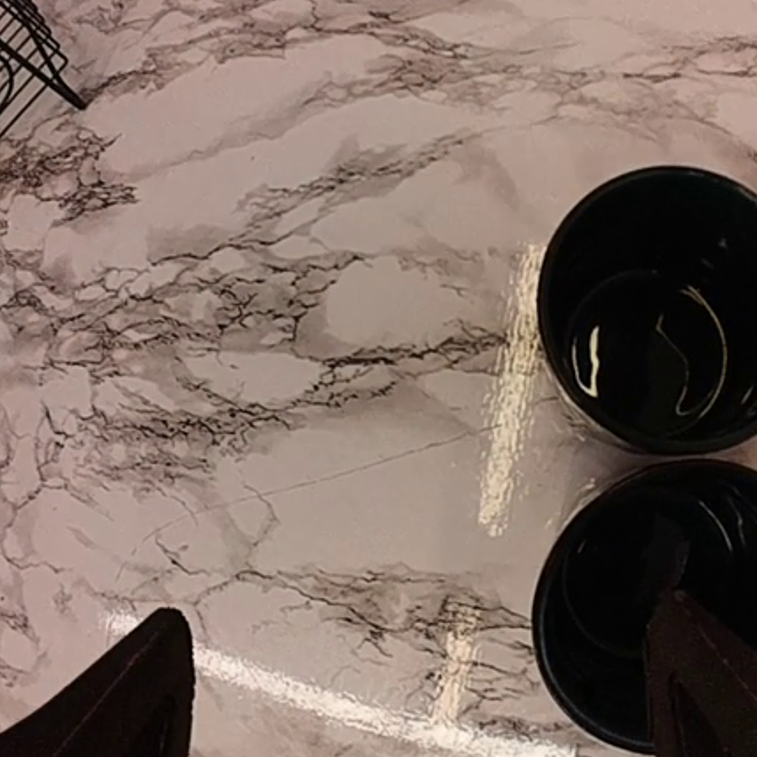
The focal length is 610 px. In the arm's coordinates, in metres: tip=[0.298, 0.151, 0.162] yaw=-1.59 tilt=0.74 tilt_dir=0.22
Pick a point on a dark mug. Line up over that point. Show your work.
Dark mug: at (683, 297)
Where the gripper would land: (491, 554)
Gap right in the picture ~ 0.087 m
Gap up in the picture ~ 0.102 m
Picture right, in the arm's axes = (cos(yaw), sin(yaw)) = (cos(-1.59), sin(-1.59)) = (-0.019, -1.000)
Picture up, in the arm's axes = (-sin(yaw), cos(yaw)) = (1.000, -0.019)
Move = gap right * picture right + gap up * picture up = 0.087 * (-0.019, -1.000) + 0.102 * (1.000, -0.019) = (0.100, -0.089) m
Target = tip + move = (0.298, 0.151) + (0.100, -0.089) = (0.398, 0.062) m
Length of the move = sqrt(0.100**2 + (-0.089)**2) = 0.134 m
Lined up already (within 0.02 m)? 0.134 >= 0.02, so no
